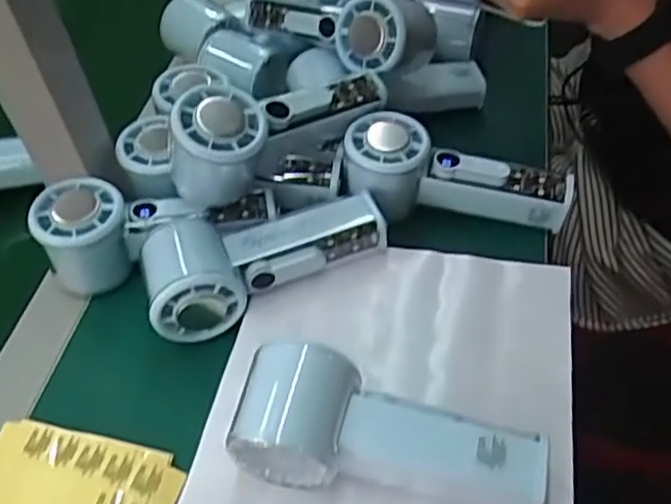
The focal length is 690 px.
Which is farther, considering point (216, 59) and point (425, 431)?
point (216, 59)

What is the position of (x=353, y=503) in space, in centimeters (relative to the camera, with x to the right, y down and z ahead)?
(0.9, 12.6, 34.5)

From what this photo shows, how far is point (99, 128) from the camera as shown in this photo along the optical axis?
459 mm

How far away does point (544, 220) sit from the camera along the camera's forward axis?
46.9 centimetres

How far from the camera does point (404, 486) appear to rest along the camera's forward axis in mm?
343

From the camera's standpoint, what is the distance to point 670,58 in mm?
509

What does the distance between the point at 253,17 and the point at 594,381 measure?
62.6cm

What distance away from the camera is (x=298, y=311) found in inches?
16.79

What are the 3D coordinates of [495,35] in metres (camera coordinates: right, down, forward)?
(0.145, -0.196, 0.625)

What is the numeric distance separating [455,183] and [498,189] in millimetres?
30

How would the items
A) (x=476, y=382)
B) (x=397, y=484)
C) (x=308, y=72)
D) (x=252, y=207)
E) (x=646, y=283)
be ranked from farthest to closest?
1. (x=646, y=283)
2. (x=308, y=72)
3. (x=252, y=207)
4. (x=476, y=382)
5. (x=397, y=484)

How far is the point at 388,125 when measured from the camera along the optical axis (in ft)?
1.569

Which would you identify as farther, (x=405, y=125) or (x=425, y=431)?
(x=405, y=125)

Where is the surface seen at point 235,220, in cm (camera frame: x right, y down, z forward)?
(-6.6, -2.1, 45.6)

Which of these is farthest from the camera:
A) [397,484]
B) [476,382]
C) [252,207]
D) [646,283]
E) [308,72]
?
[646,283]

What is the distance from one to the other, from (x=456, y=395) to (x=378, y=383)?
0.046 meters

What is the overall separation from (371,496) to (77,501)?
0.506 ft

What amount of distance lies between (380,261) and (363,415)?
135 millimetres

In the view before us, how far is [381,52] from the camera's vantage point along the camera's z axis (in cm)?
50.0

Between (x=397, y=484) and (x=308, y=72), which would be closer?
(x=397, y=484)

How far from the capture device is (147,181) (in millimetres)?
458

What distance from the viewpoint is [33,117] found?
422 mm

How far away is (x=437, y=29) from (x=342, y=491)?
38.2 centimetres
